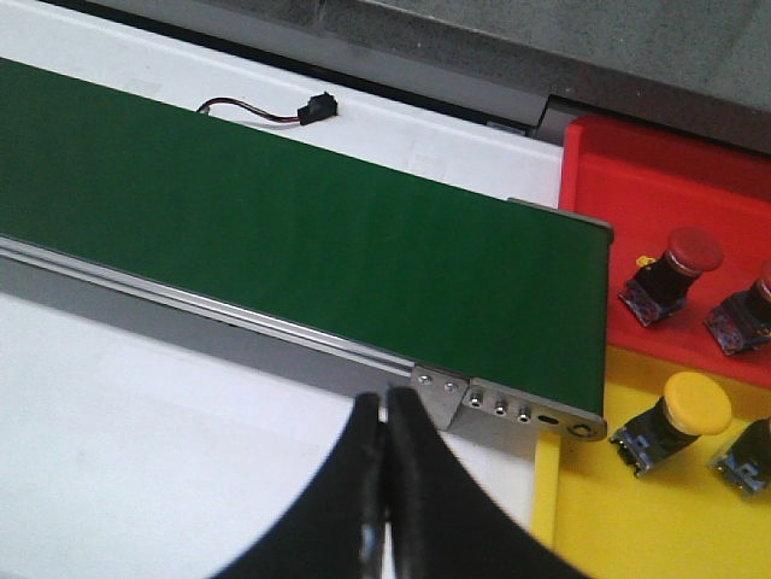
Query: If you cropped rows off the bottom of the photo one at a time, which of the yellow button @ 696,403 or the red button @ 694,247 would disappear first?
Result: the yellow button
Query: Would the NumPy slice img[:, :img.shape[1] // 2] include the yellow button @ 696,403?
Result: no
